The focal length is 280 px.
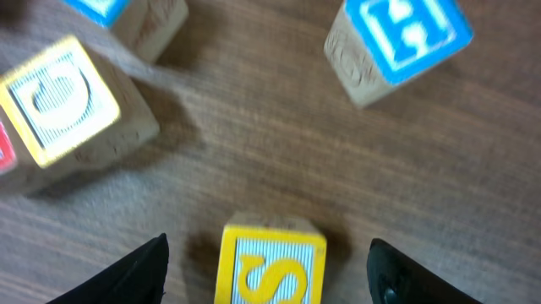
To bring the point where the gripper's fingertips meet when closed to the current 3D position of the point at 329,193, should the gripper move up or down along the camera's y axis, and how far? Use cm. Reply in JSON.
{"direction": "up", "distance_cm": 1.8}

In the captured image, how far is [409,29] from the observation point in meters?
0.082

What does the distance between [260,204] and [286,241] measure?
0.105ft

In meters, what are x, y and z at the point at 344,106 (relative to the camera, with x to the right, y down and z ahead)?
(0.031, -0.018, 0.112)

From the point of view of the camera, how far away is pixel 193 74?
0.113m

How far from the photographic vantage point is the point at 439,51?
0.082 metres

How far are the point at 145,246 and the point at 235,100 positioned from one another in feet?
0.205

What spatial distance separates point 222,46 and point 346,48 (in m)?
0.051

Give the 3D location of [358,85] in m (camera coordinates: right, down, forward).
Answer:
(0.033, -0.024, 0.099)

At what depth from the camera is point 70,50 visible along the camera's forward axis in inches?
3.20

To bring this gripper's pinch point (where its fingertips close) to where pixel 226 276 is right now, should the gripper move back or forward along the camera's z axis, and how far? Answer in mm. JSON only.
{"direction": "back", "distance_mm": 17}

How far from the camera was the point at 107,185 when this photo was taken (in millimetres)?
109

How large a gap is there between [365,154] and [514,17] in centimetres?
8.7

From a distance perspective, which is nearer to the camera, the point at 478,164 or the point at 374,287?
the point at 374,287

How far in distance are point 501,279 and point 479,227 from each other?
2.1cm

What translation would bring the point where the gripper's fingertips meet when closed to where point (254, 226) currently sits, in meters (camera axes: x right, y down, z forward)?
(-0.004, -0.012, -0.013)

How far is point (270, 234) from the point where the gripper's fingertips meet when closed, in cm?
2.0

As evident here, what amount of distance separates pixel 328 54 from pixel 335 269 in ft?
0.281

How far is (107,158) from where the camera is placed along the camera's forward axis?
0.332 ft

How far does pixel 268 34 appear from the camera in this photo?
0.375 feet

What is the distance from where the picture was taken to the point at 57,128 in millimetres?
81

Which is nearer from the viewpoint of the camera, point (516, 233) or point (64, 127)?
point (64, 127)

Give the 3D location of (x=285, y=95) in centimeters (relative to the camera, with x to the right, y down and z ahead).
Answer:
(0.7, -2.3, 11.2)

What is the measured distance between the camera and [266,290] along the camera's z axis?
7.7 cm

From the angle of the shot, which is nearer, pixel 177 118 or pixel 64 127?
pixel 64 127
